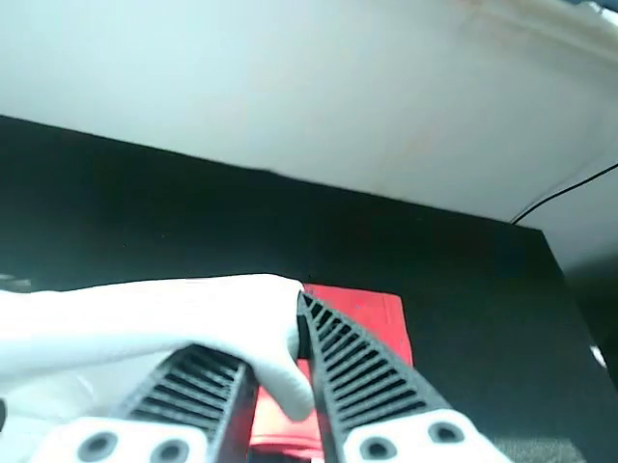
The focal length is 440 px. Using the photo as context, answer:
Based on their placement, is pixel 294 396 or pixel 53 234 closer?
pixel 294 396

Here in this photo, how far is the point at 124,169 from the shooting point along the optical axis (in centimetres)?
45.9

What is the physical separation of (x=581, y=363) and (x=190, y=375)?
0.52 metres

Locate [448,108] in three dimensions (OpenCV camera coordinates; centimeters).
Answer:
(15.7, -12.8, 47.9)

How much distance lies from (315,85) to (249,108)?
2.94 inches

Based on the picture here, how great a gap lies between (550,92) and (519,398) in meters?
0.32

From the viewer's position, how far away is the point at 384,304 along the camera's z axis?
429 millimetres

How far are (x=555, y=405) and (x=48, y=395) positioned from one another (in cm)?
44.9

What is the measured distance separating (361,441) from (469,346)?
416 millimetres

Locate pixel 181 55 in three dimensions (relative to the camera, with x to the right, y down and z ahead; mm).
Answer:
(-118, -164, 423)

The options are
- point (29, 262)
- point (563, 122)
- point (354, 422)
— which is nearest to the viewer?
point (354, 422)

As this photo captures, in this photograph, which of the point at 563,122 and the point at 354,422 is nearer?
the point at 354,422

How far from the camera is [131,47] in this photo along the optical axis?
417 millimetres

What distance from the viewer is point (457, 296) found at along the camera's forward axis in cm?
48.7

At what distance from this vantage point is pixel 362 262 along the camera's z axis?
0.48m

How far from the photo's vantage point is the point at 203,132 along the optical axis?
1.608 ft

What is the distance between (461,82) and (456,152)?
10.1cm

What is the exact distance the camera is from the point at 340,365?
3.90 inches

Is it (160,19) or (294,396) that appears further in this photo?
(160,19)

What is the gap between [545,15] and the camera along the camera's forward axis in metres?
0.40

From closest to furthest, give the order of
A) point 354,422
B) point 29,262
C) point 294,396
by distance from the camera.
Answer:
point 354,422, point 294,396, point 29,262

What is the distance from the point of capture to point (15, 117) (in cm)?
46.2

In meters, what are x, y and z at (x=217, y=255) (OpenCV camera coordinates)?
(-0.084, 0.029, 0.427)
